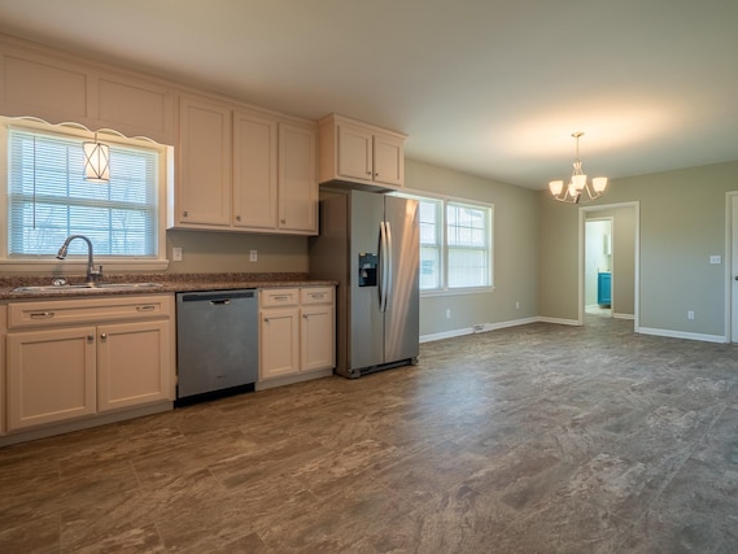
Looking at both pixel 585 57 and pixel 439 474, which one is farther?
pixel 585 57

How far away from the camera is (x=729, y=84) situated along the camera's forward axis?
315cm

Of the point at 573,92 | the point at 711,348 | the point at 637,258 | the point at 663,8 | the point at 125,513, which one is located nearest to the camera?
the point at 125,513

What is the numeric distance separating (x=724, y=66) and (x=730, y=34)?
1.70 feet

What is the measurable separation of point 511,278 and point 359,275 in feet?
13.3

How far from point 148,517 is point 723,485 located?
268cm

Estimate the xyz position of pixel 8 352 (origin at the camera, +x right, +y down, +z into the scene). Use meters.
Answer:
(-2.10, 0.44, 2.45)

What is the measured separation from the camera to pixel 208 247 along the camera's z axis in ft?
12.2

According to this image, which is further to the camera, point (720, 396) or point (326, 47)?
point (720, 396)

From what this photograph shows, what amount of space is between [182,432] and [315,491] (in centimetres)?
120

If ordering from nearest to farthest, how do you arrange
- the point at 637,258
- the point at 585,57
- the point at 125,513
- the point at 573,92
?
the point at 125,513, the point at 585,57, the point at 573,92, the point at 637,258

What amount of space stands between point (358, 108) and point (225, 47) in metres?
1.34

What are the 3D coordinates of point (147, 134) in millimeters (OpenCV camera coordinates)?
(-1668, -1075, 3137)

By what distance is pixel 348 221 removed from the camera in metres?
3.89

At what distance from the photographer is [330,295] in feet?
13.1

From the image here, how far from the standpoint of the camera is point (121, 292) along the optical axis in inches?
110

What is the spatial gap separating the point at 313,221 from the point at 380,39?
1.88 metres

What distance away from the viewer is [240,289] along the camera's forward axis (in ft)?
11.1

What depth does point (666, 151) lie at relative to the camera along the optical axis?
4959 mm

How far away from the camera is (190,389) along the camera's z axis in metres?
3.14

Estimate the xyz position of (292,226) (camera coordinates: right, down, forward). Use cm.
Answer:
(-73, -49, 396)

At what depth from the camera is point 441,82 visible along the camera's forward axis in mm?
3203

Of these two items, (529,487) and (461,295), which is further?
(461,295)
